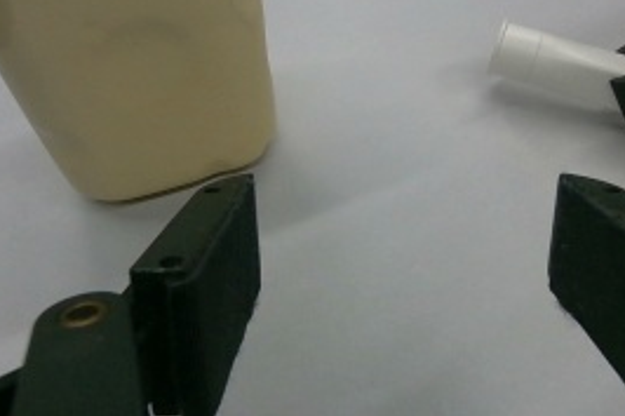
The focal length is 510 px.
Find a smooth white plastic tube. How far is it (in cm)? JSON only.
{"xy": [569, 69], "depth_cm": 22.6}
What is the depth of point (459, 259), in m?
0.188
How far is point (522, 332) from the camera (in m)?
0.169
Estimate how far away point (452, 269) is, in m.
0.185
